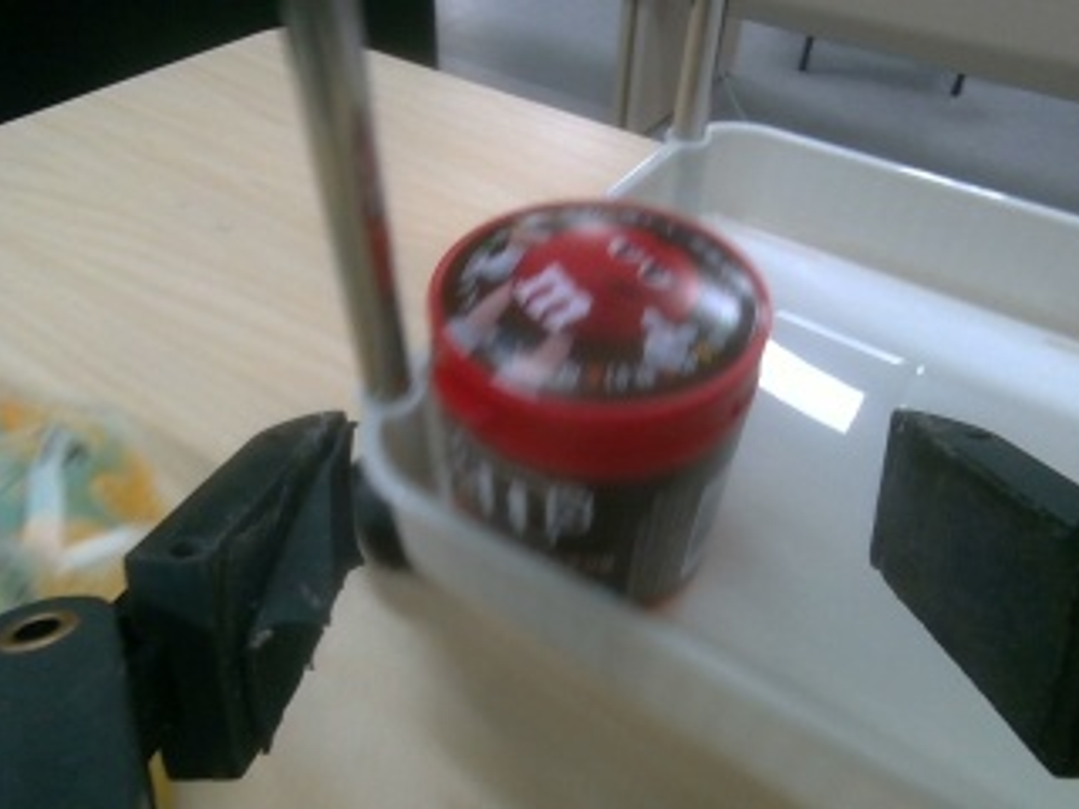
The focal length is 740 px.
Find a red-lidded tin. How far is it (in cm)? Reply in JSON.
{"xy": [601, 311], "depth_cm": 13.2}
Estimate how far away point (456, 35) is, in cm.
218.4
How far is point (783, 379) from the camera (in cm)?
24.6
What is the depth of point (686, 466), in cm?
13.3
